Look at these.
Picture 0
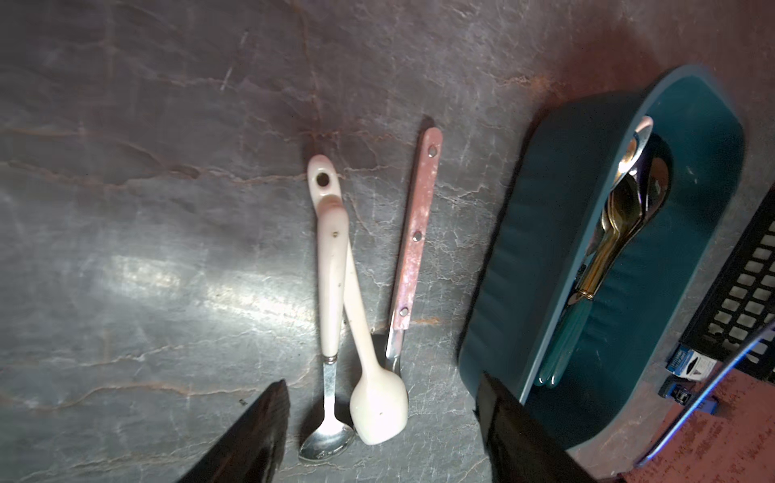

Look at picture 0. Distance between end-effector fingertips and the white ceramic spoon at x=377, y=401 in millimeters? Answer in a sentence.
From the fingertips, the distance to the white ceramic spoon at x=377, y=401 comes to 82 mm.
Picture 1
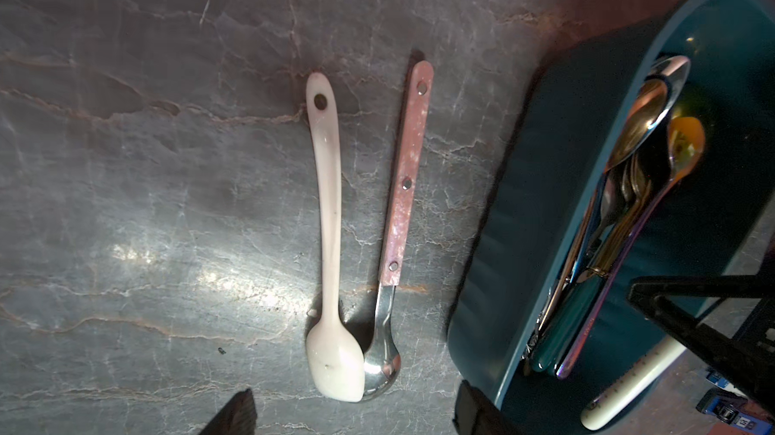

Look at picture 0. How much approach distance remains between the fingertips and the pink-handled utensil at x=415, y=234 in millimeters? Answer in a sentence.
Projected onto the approach axis, the distance from the fingertips to the pink-handled utensil at x=415, y=234 comes to 81 mm.
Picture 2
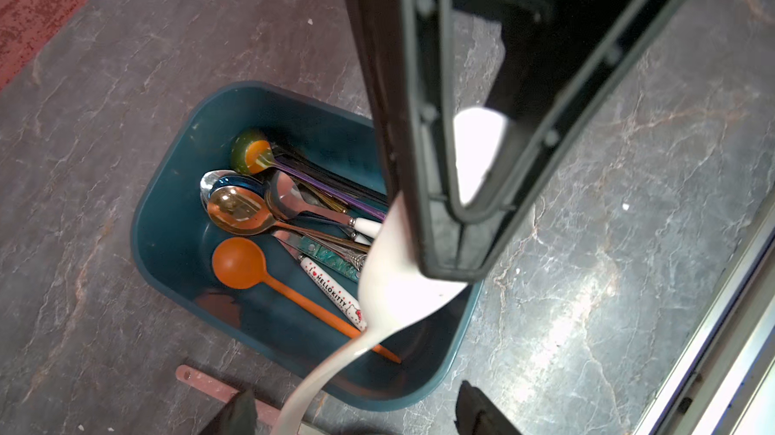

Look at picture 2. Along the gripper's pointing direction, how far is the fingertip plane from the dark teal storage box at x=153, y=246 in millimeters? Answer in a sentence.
The forward offset of the dark teal storage box at x=153, y=246 from the gripper's fingertips along the gripper's axis is 132 mm.
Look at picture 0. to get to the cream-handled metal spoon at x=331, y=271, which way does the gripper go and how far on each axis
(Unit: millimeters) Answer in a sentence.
For the tool tip to get to the cream-handled metal spoon at x=331, y=271, move it 27 mm to the left, 11 mm up and 56 mm forward.
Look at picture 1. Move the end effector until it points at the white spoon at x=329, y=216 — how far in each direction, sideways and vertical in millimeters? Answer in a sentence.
Depth aside, aligning with the white spoon at x=329, y=216 needs a move of 15 mm to the left and 28 mm up.
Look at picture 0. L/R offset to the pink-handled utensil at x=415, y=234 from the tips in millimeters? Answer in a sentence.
In the left-right direction, the pink-handled utensil at x=415, y=234 is displaced from the claw by 18 mm to the right.
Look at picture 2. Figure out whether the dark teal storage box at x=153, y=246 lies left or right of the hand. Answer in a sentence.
Horizontally, the dark teal storage box at x=153, y=246 is offset from the gripper to the left.
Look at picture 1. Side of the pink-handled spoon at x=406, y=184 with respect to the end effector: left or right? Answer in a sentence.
With respect to the fingers, the pink-handled spoon at x=406, y=184 is located on the right.
